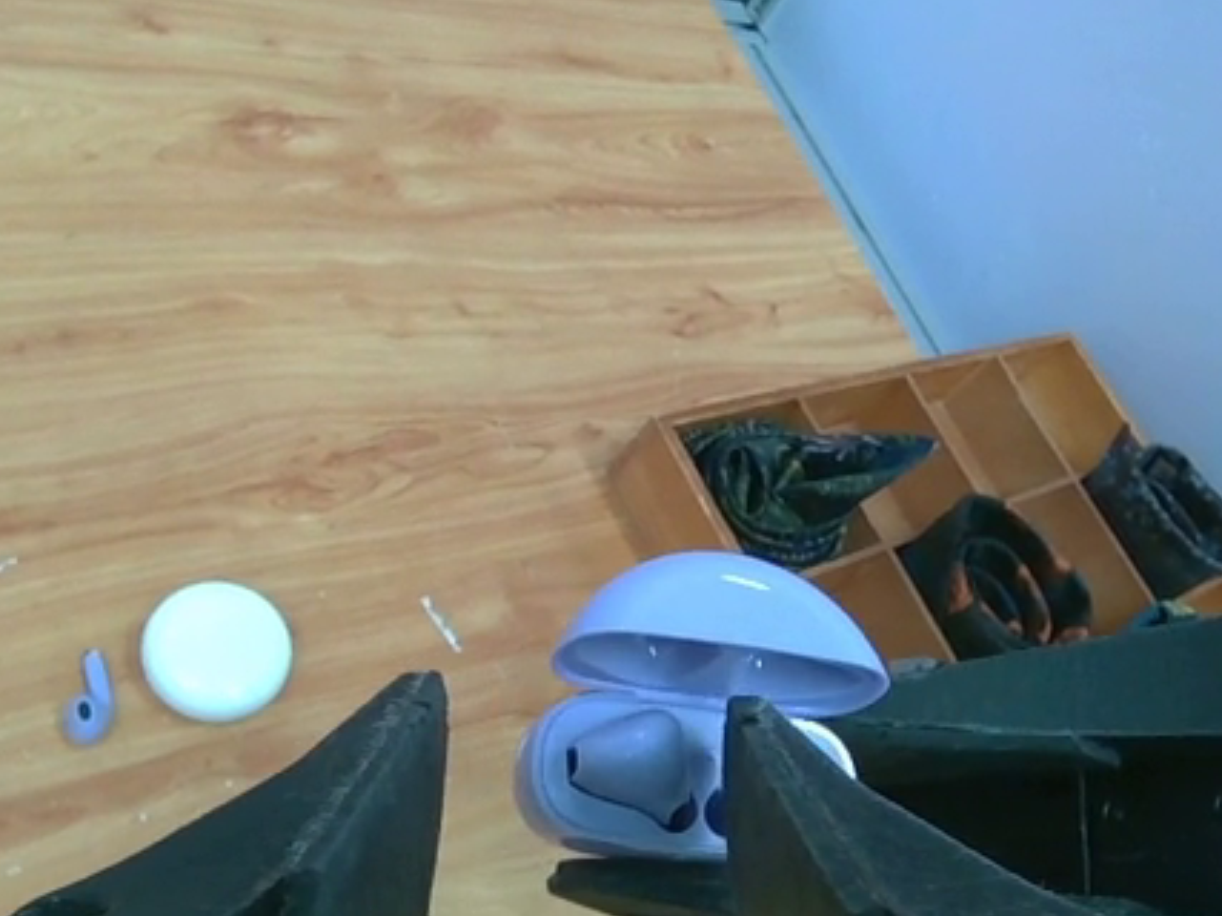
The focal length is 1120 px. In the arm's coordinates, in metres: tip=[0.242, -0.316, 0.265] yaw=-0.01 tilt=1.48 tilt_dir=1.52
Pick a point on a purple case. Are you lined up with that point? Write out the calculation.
Purple case: at (688, 711)
Where the gripper would land if lowered vertically: (572, 721)
Error right in the picture ≈ 0.014 m
Error up in the picture ≈ 0.003 m
Picture right, in the arm's axes = (cos(yaw), sin(yaw)) = (cos(-0.01), sin(-0.01)) = (1.000, -0.010)
Picture up, in the arm's axes = (-sin(yaw), cos(yaw)) = (0.010, 1.000)
Move = error right × picture right + error up × picture up = 0.014 × (1.000, -0.010) + 0.003 × (0.010, 1.000) = (0.014, 0.003) m
Goal = tip + move = (0.242, -0.316) + (0.014, 0.003) = (0.256, -0.313) m
Length of the move = √(0.014² + 0.003²) = 0.014 m
Lined up (within 0.02 m)? 0.014 < 0.02, so yes
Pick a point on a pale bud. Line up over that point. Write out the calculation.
Pale bud: at (87, 717)
Where the gripper would land if lowered vertically: (572, 721)
Error right in the picture ≈ -0.060 m
Error up in the picture ≈ 0.091 m
Picture right, in the arm's axes = (cos(yaw), sin(yaw)) = (cos(-0.01), sin(-0.01)) = (1.000, -0.010)
Picture up, in the arm's axes = (-sin(yaw), cos(yaw)) = (0.010, 1.000)
Move = error right × picture right + error up × picture up = -0.060 × (1.000, -0.010) + 0.091 × (0.010, 1.000) = (-0.059, 0.092) m
Goal = tip + move = (0.242, -0.316) + (-0.059, 0.092) = (0.183, -0.224) m
Length of the move = √((-0.059)² + 0.092²) = 0.109 m
Already lined up (within 0.02 m)? 0.109 ≥ 0.02, so no
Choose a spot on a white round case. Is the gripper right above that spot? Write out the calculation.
White round case: at (216, 651)
Where the gripper would land if lowered vertically: (572, 721)
Error right in the picture ≈ -0.027 m
Error up in the picture ≈ 0.118 m
Picture right, in the arm's axes = (cos(yaw), sin(yaw)) = (cos(-0.01), sin(-0.01)) = (1.000, -0.010)
Picture up, in the arm's axes = (-sin(yaw), cos(yaw)) = (0.010, 1.000)
Move = error right × picture right + error up × picture up = -0.027 × (1.000, -0.010) + 0.118 × (0.010, 1.000) = (-0.026, 0.118) m
Goal = tip + move = (0.242, -0.316) + (-0.026, 0.118) = (0.216, -0.198) m
Length of the move = √((-0.026)² + 0.118²) = 0.121 m
Lined up (within 0.02 m)? 0.121 ≥ 0.02, so no
